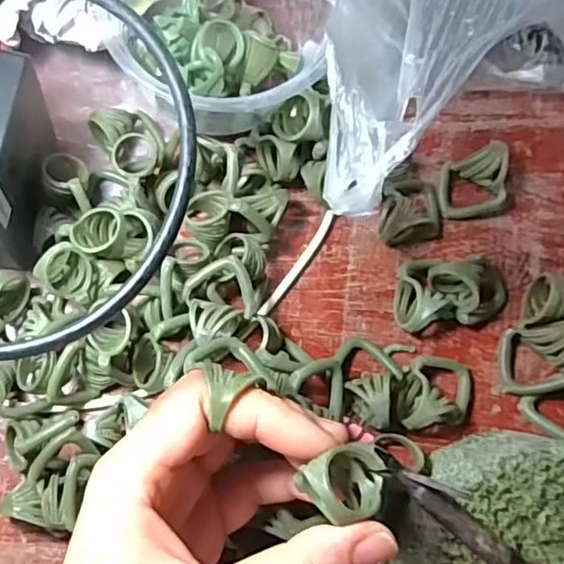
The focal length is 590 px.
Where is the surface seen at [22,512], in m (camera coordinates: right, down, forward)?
(-0.109, 0.097, 0.226)

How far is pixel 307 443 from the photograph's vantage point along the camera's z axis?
0.190 m

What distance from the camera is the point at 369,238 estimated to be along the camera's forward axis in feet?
1.022

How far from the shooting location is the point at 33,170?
0.838 feet

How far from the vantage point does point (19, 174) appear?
0.792ft

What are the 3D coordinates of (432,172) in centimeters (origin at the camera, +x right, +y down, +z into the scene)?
(7.3, -5.7, 32.8)

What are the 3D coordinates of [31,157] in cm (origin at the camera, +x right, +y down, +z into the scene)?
(-11.6, -5.7, 25.1)

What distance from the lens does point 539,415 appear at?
0.295 meters

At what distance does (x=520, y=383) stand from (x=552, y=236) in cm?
7.9

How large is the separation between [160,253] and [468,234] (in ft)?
0.665

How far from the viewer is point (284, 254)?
301mm

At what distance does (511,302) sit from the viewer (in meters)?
0.315

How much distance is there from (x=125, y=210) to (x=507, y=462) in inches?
7.52

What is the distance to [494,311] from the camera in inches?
12.08

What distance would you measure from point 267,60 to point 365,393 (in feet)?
0.547

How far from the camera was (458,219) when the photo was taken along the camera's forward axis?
0.320m

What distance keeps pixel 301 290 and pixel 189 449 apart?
127mm

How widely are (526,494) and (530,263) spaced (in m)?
0.121
